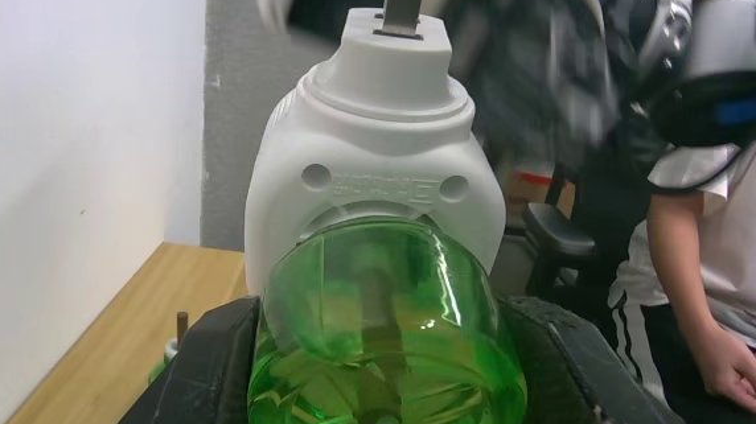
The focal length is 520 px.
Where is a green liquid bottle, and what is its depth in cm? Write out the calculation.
Pixel: (387, 388)
Edges: (255, 354), (514, 354)
Size in the image = 514 - 255 = 259 px
Actual size: about 3.8 cm
Distance from the camera = focal length * actual size / size in the image = 520 * 3.8 / 259 = 7.6 cm
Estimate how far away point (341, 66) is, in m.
0.088
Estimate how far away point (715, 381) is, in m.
0.789
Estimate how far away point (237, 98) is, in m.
0.665
